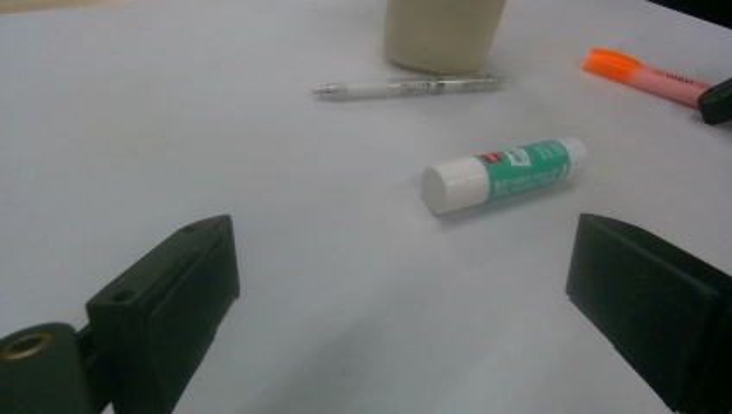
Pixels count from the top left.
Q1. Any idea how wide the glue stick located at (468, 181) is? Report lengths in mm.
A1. To fit around the glue stick located at (468, 181), the fingers should spread 23 mm.

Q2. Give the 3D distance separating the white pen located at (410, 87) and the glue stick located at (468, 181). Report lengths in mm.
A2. The real-world distance between the white pen located at (410, 87) and the glue stick located at (468, 181) is approximately 112 mm.

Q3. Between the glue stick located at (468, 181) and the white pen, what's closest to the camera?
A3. Weighing the glue stick located at (468, 181) against the white pen for camera distance, the nearer is the glue stick.

